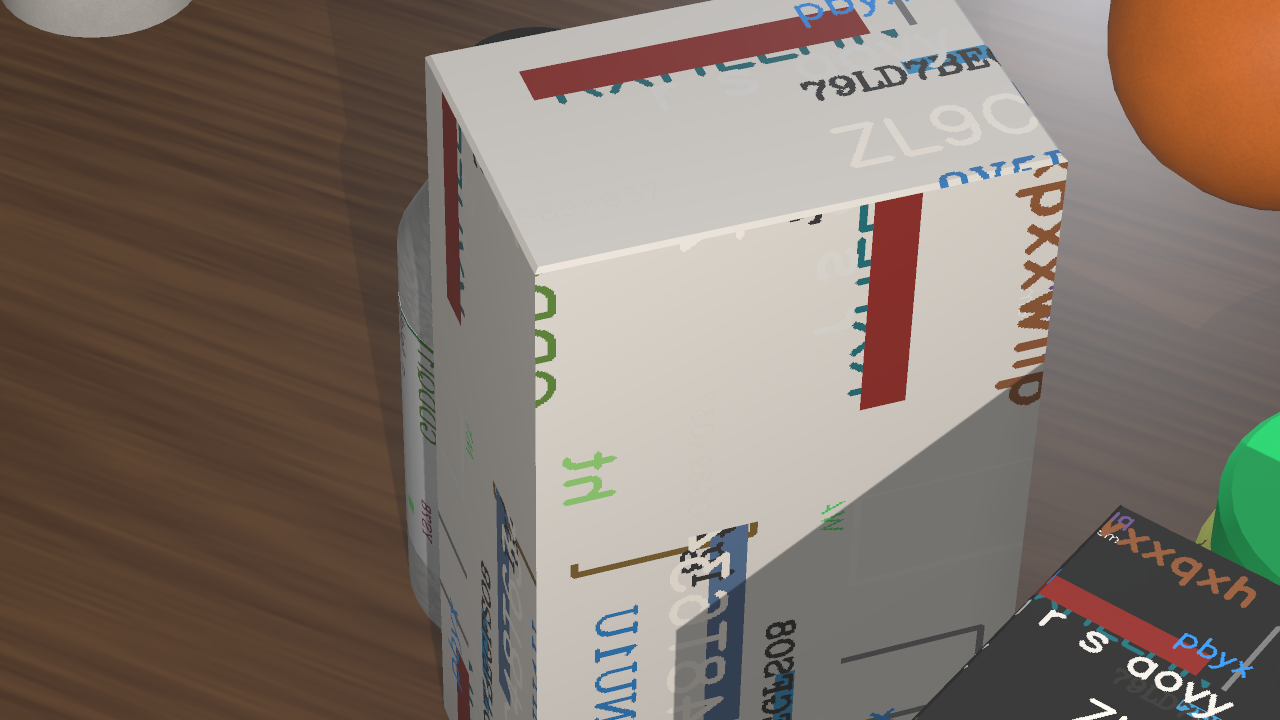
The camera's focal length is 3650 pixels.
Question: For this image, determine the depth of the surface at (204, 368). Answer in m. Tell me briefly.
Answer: 0.808 m.

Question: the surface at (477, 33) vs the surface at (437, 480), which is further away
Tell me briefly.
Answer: The surface at (477, 33), by depth.

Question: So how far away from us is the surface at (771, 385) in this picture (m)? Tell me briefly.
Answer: Around 0.616 m.

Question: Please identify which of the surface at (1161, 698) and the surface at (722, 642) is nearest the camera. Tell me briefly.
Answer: The surface at (1161, 698), I think.

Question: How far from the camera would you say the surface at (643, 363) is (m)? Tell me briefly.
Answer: It's 0.603 m away.

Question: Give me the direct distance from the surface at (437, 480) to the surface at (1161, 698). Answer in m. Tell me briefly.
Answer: Around 0.256 m, point to point.

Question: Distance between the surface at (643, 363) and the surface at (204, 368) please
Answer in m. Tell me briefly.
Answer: The distance is about 0.227 m.

